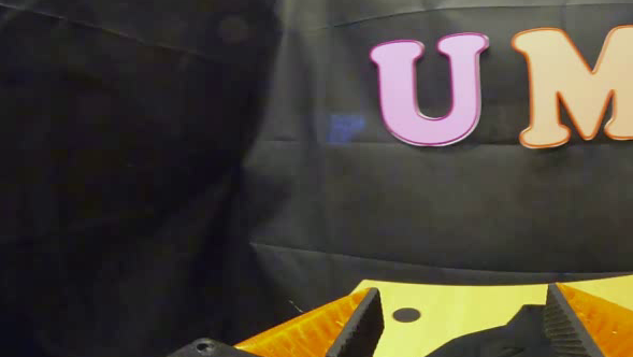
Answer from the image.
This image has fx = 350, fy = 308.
Question: How far is the surface at (627,27) from me, looking through this camera? (Unit: metres) Round it. Digits only.
Answer: 0.42

Question: How much larger is the depth of the surface at (400,13) than that of the surface at (187,11)? (Unit: metres) Round it. Digits only.
Answer: 0.12

Question: The surface at (292,194) — depth? (Unit: metres) Round it. Digits only.
Answer: 0.98

Question: So how far away from us is the surface at (234,82) in this picture? (Unit: metres) Round it. Digits only.
Answer: 0.87

